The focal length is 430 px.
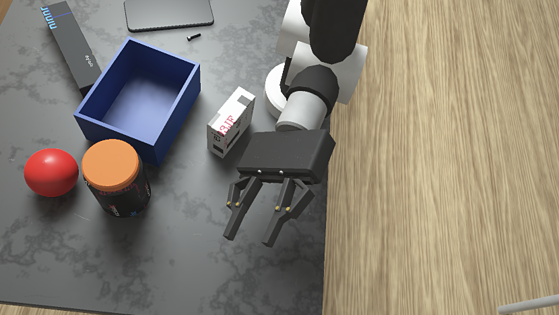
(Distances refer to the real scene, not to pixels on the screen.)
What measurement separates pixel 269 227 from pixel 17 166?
1.319ft

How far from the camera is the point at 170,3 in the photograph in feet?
2.569

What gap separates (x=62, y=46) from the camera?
67.4cm

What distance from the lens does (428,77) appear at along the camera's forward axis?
1841 mm

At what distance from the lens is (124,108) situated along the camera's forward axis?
0.682m

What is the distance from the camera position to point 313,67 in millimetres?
563

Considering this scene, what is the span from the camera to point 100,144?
0.532 metres

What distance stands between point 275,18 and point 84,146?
0.414 metres

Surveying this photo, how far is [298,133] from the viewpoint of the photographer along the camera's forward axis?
52.3cm

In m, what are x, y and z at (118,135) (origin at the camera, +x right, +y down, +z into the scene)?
(-0.224, -0.030, 0.598)

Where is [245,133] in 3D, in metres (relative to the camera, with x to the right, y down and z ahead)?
(-0.055, -0.039, 0.699)

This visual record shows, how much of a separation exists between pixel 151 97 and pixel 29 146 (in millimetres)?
191

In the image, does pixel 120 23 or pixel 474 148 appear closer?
pixel 120 23

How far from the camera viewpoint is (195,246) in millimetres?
608

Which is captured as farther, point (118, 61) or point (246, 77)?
point (246, 77)

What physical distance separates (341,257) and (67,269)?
101.6 centimetres

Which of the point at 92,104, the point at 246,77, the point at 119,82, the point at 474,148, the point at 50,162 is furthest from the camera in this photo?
the point at 474,148
